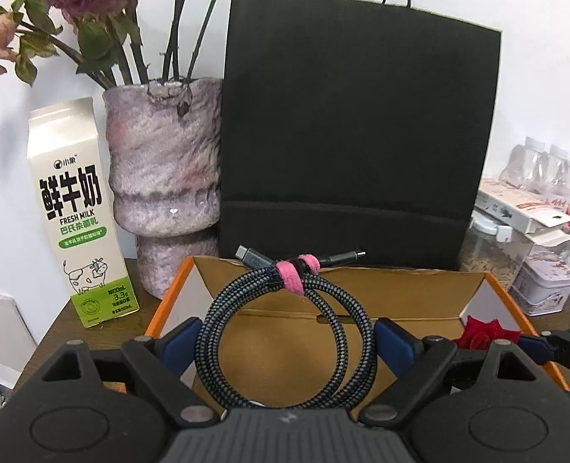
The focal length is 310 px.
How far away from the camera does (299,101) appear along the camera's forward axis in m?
0.252

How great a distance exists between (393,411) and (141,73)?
0.289 m

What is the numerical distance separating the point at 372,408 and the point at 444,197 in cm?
26.7

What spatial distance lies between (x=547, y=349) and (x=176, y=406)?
0.201 m

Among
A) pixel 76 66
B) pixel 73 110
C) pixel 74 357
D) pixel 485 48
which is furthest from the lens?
pixel 76 66

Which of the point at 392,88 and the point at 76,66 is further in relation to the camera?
the point at 76,66

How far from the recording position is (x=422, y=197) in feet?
0.921

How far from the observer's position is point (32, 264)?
464 millimetres

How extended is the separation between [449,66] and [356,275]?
0.222 metres

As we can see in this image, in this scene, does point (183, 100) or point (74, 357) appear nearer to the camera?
point (74, 357)

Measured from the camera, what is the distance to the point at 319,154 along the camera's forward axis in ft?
0.892

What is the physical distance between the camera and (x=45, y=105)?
34.0 centimetres

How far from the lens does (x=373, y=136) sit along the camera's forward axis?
0.261 metres

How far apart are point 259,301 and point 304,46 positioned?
253mm

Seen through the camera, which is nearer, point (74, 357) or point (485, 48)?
point (74, 357)

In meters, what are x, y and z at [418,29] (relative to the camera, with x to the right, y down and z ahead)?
(0.115, -0.179, 0.214)

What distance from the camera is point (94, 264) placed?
27.2 cm

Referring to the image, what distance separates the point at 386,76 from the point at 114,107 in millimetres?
240

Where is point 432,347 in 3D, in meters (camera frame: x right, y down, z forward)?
(0.049, 0.038, 0.090)

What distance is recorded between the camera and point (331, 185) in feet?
0.929

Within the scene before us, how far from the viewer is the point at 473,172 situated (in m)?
0.260

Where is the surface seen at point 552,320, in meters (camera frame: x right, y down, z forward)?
(0.385, 0.123, 0.314)

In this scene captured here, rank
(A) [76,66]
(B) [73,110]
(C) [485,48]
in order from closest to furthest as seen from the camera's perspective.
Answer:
(C) [485,48]
(B) [73,110]
(A) [76,66]
